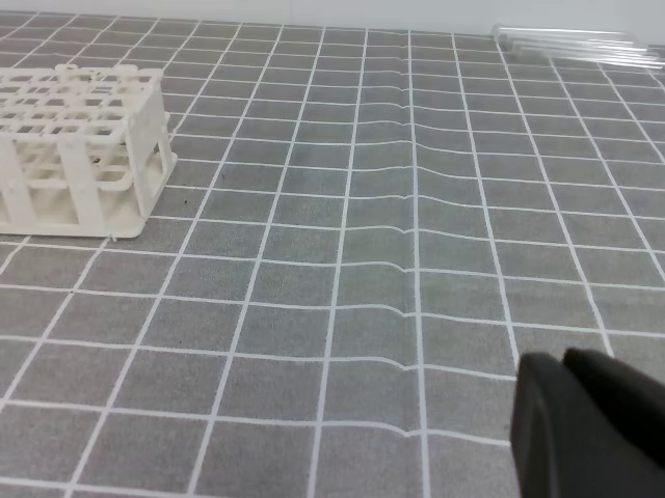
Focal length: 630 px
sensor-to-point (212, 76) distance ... 0.591m.
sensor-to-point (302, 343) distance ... 0.314m.
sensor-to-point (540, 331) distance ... 0.323m.
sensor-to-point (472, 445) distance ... 0.268m.
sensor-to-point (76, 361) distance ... 0.303m.
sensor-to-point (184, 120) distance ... 0.513m.
